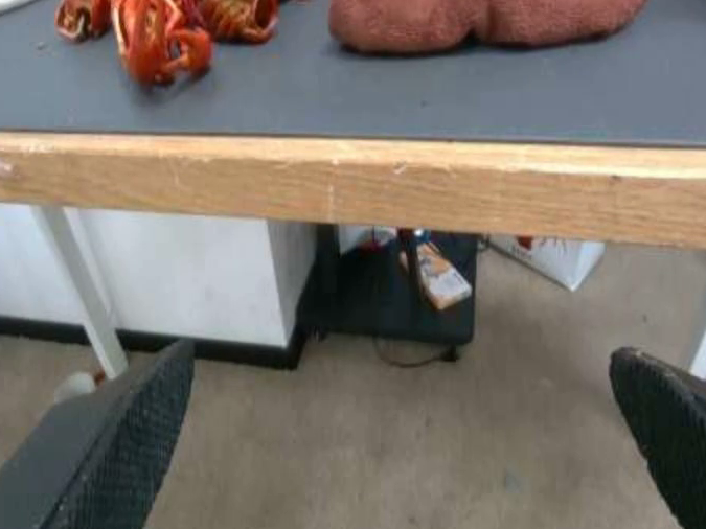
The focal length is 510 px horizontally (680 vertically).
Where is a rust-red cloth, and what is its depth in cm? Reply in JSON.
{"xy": [392, 3], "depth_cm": 24.8}
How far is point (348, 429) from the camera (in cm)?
110.4
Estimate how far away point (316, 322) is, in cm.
121.0
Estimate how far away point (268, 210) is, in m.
0.21
